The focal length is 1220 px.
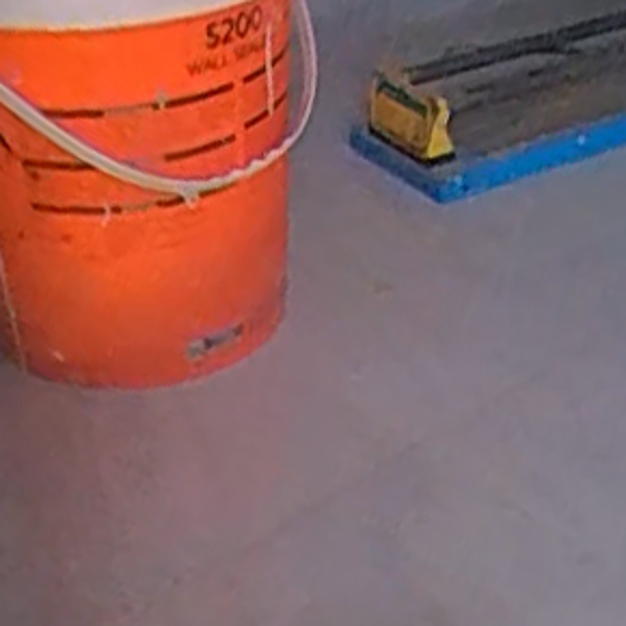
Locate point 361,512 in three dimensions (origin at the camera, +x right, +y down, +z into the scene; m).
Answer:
(0.037, 0.152, 0.919)

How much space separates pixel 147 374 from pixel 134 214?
0.159 meters

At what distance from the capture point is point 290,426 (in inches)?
39.69

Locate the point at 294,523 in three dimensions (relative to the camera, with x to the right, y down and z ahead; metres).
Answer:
(-0.014, 0.158, 0.905)

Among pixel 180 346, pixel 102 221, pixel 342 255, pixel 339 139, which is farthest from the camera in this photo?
pixel 339 139

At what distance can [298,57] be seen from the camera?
969 millimetres

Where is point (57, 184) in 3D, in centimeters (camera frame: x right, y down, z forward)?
(-18.2, -9.1, 87.4)

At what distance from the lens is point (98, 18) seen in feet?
2.610

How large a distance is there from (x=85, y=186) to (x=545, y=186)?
1.791ft

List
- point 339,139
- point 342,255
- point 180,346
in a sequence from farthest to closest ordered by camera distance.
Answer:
point 339,139 > point 342,255 > point 180,346

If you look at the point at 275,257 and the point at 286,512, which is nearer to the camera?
the point at 286,512

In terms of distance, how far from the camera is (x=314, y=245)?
1.156 metres

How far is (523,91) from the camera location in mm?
1205

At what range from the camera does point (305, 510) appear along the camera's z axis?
0.928m

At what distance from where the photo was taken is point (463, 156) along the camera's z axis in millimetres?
1250

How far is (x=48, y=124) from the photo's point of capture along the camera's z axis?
2.755 feet

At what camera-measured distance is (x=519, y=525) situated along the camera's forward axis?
2.901 feet

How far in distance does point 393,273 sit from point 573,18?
1.796ft

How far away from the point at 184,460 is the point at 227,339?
106 millimetres

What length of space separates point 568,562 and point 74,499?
14.91 inches

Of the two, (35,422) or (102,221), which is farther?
(35,422)

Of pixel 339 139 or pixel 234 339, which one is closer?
pixel 234 339

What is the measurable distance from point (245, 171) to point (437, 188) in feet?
1.381
